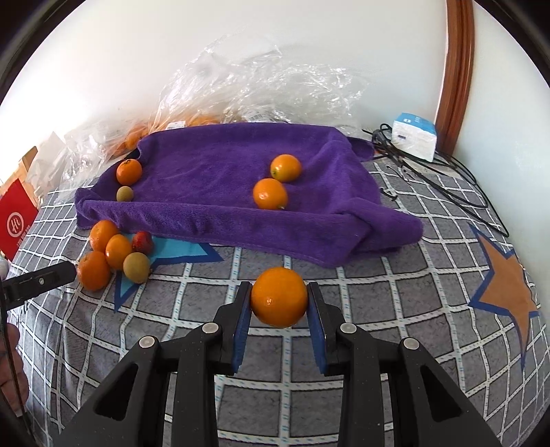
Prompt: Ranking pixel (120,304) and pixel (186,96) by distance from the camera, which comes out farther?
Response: pixel (186,96)

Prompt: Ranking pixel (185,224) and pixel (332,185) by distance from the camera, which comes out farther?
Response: pixel (332,185)

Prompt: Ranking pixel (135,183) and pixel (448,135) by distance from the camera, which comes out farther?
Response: pixel (448,135)

